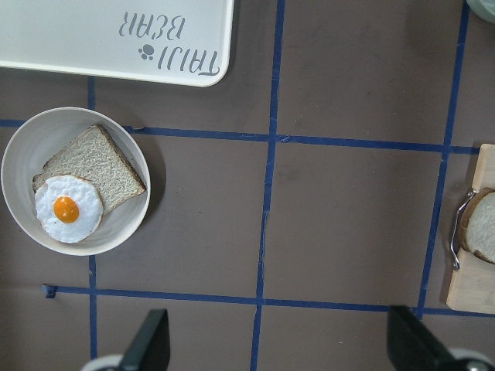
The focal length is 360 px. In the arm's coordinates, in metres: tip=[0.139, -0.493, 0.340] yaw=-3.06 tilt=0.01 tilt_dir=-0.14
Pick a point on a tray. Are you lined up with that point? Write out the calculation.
Tray: at (172, 42)
Spot straight below the gripper: (259, 199)
Error right in the picture ≈ -0.109 m
Error up in the picture ≈ 0.212 m
Picture right, in the arm's axes = (cos(yaw), sin(yaw)) = (cos(-3.06), sin(-3.06)) = (-0.997, -0.082)
Picture up, in the arm's axes = (-sin(yaw), cos(yaw)) = (0.082, -0.997)
Move = error right × picture right + error up × picture up = -0.109 × (-0.997, -0.082) + 0.212 × (0.082, -0.997) = (0.126, -0.202) m
New position = tip + move = (0.139, -0.493) + (0.126, -0.202) = (0.265, -0.695) m
Distance to move = √(0.126² + (-0.202)²) = 0.238 m
Lined up (within 0.02 m)? 0.238 ≥ 0.02, so no
